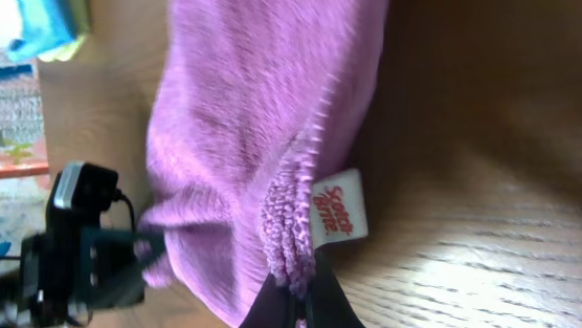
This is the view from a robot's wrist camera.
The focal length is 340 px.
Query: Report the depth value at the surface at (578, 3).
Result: 3.5 in
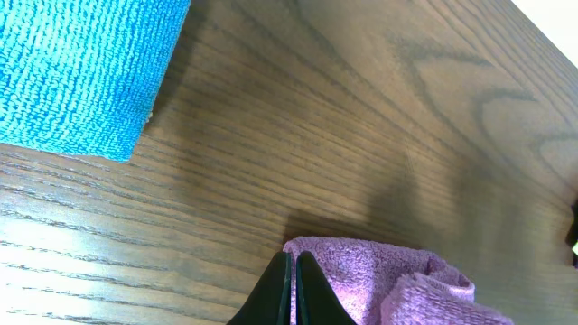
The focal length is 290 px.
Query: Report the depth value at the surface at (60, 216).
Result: 5.3 in
